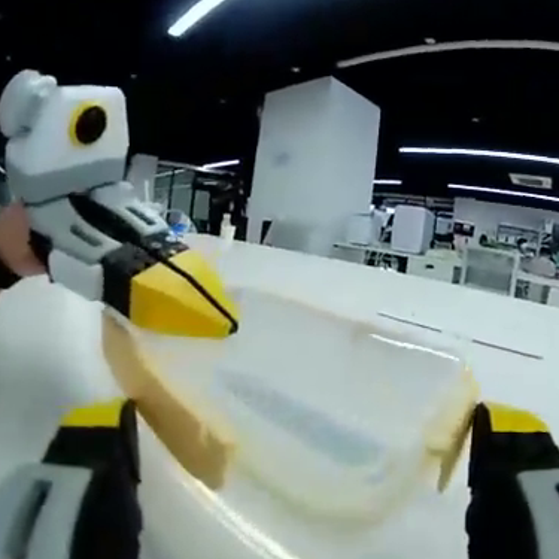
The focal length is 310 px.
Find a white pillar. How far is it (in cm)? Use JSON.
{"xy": [312, 179], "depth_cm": 309.3}
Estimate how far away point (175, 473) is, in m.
0.137
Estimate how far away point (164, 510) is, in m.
0.109
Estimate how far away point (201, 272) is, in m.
0.147
